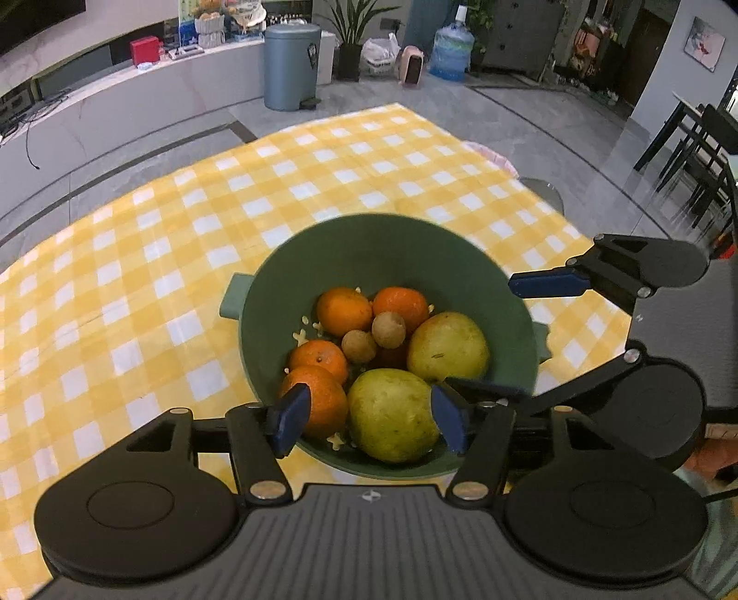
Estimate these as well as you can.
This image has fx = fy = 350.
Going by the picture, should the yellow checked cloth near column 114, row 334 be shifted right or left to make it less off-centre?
right
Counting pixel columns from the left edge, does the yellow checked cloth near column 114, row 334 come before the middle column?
yes
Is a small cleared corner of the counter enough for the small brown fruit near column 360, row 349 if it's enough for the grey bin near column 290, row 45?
yes
